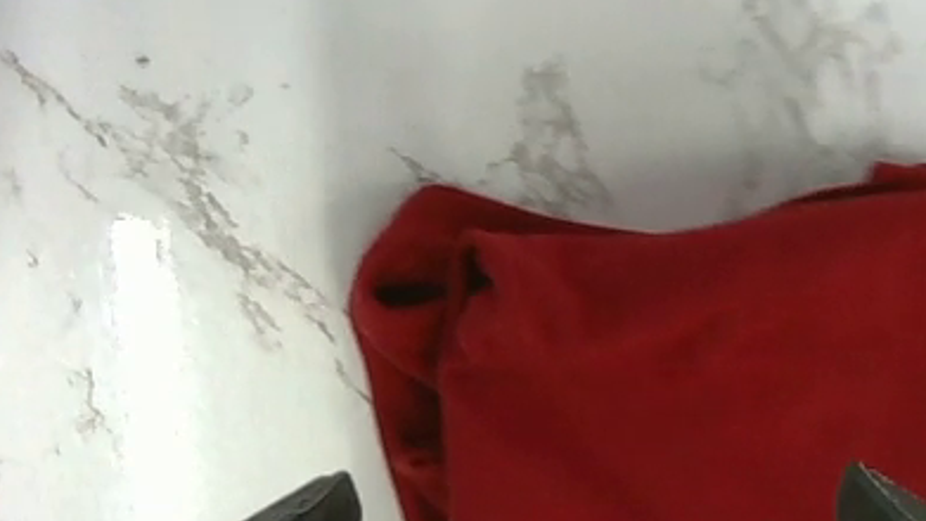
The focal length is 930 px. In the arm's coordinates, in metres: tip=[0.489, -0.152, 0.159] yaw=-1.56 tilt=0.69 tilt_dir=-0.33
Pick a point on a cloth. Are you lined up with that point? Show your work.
Cloth: at (624, 417)
Spot straight below the gripper: (489, 354)
Offset right in the picture ≈ 0.045 m
Offset up in the picture ≈ -0.027 m
Picture right, in the arm's axes = (cos(yaw), sin(yaw)) = (cos(-1.56), sin(-1.56)) = (0.011, -1.000)
Picture up, in the arm's axes = (-sin(yaw), cos(yaw)) = (1.000, 0.011)
Move = offset right × picture right + offset up × picture up = 0.045 × (0.011, -1.000) + (-0.027) × (1.000, 0.011) = (-0.027, -0.045) m
New position = tip + move = (0.489, -0.152) + (-0.027, -0.045) = (0.462, -0.197) m
Length of the move = √((-0.027)² + (-0.045)²) = 0.052 m
Lined up (within 0.02 m)? 0.052 ≥ 0.02, so no
